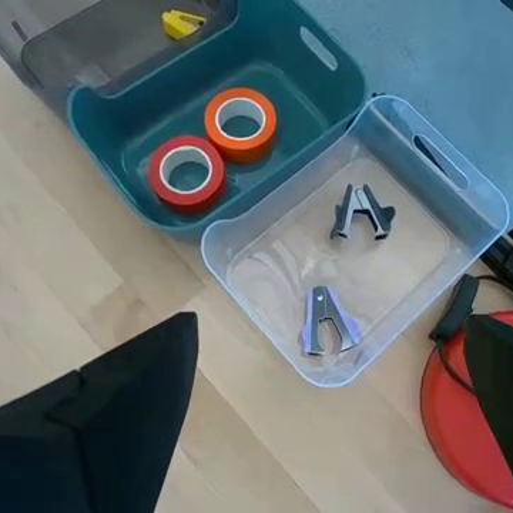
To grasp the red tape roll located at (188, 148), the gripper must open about 6.1cm.
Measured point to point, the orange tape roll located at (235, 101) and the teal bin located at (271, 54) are 6.5cm apart.
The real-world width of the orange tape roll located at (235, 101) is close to 5.9cm.
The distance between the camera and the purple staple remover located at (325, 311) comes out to 37.2cm.
